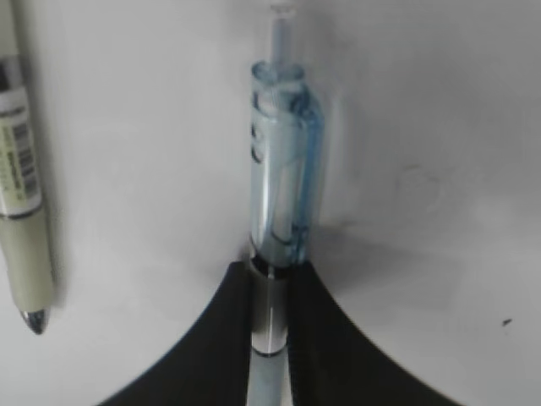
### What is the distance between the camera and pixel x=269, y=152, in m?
0.095 metres.

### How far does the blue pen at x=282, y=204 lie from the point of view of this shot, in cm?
About 10.0 centimetres.

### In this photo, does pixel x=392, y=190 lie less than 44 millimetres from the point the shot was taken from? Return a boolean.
False

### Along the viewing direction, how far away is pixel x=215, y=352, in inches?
Maybe 3.0 inches.

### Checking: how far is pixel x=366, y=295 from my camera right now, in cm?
It's about 12.0 centimetres away.

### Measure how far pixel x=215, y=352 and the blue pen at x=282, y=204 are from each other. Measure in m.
About 0.038 metres apart.

